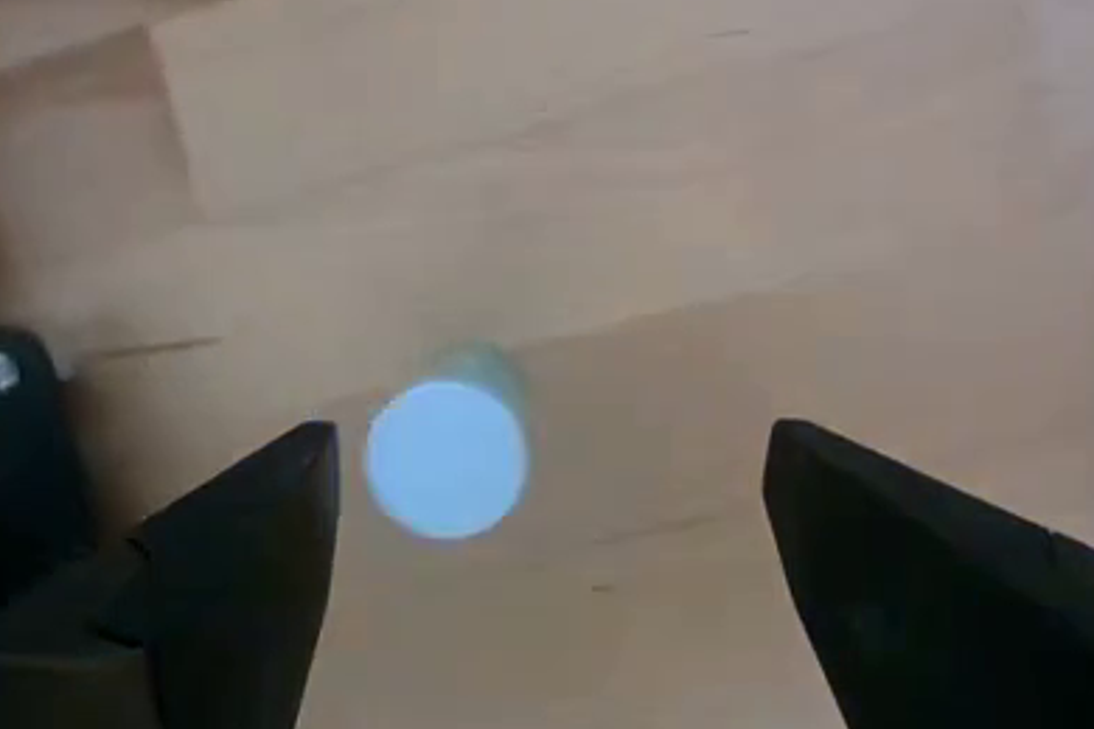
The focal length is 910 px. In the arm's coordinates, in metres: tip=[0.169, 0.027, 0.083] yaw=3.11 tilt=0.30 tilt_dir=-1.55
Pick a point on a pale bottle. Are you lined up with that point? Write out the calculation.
Pale bottle: at (450, 452)
Spot straight below the gripper: (532, 416)
Gap right in the image ~ -0.013 m
Gap up in the image ~ -0.005 m
Image right, in the arm's axes = (cos(yaw), sin(yaw)) = (cos(3.11), sin(3.11)) = (-1.000, 0.032)
Image up, in the arm's axes = (-sin(yaw), cos(yaw)) = (-0.032, -1.000)
Move = gap right * image right + gap up * image up = -0.013 * (-1.000, 0.032) + (-0.005) * (-0.032, -1.000) = (0.013, 0.005) m
New position = tip + move = (0.169, 0.027) + (0.013, 0.005) = (0.182, 0.032) m
Distance to move = sqrt(0.013**2 + 0.005**2) = 0.014 m
Lined up (within 0.02 m)? 0.014 < 0.02, so yes
